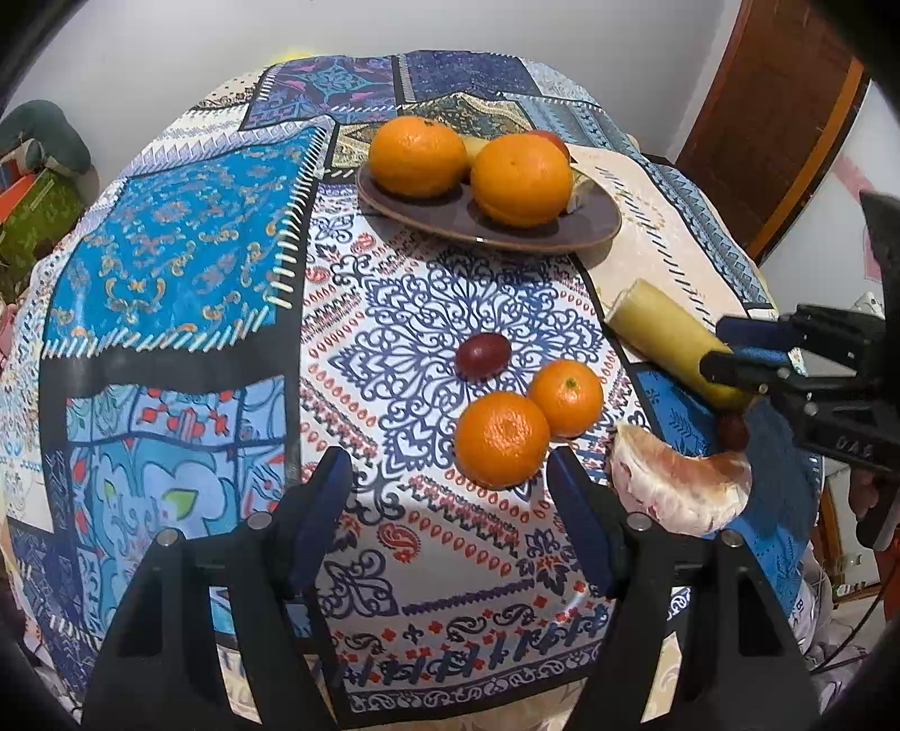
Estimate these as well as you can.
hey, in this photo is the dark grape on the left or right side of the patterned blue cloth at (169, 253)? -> right
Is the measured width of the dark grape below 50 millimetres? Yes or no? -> yes
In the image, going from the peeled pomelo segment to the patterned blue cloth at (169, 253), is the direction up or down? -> up
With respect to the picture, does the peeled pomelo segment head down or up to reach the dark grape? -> up
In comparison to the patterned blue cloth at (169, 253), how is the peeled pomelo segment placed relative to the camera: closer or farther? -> closer
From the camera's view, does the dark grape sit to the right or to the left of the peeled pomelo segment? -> left
